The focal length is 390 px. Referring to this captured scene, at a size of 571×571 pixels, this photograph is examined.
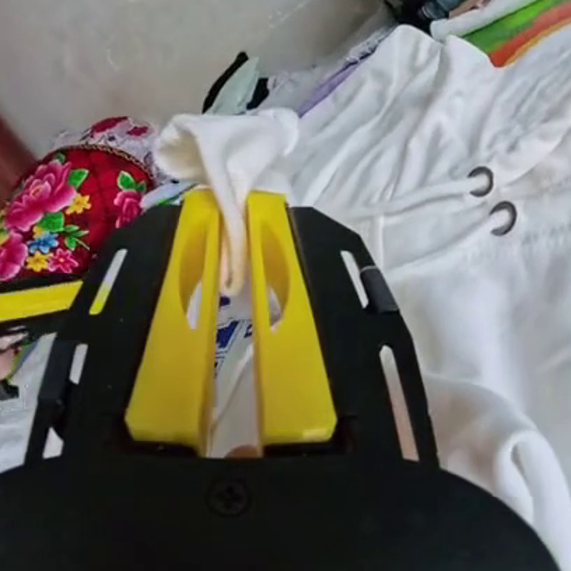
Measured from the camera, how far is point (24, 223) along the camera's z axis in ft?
3.146

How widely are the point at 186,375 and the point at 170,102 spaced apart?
1.244 meters

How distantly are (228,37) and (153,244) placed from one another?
3.347ft

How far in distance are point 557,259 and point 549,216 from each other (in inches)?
1.04

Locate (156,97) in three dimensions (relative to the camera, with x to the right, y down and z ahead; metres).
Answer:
(-0.411, -0.596, 1.108)

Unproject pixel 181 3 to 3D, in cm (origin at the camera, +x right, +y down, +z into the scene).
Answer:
(-26.4, -74.0, 83.2)

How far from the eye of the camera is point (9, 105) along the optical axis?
1368mm

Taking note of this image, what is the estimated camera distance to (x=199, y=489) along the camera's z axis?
2.07 inches

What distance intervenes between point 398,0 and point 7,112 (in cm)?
180.8

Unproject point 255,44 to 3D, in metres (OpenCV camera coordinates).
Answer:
(-0.065, -0.615, 0.879)

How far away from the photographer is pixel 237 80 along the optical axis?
86.5 cm

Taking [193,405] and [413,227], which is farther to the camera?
[413,227]

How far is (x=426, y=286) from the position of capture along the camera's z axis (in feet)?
0.649

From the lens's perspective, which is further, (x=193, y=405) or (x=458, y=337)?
(x=458, y=337)

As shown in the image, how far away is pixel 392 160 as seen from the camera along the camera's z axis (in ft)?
0.964

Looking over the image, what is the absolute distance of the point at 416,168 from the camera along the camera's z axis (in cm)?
26.5

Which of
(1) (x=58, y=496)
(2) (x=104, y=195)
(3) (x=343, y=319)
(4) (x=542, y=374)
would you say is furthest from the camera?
(2) (x=104, y=195)

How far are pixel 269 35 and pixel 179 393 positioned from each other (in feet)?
3.312

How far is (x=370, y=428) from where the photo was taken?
67 millimetres

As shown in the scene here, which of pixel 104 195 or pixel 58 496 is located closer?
pixel 58 496

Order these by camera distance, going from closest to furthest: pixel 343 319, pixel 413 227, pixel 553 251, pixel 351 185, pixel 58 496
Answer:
1. pixel 58 496
2. pixel 343 319
3. pixel 553 251
4. pixel 413 227
5. pixel 351 185

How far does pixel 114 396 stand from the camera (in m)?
0.065

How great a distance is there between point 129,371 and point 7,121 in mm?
2039
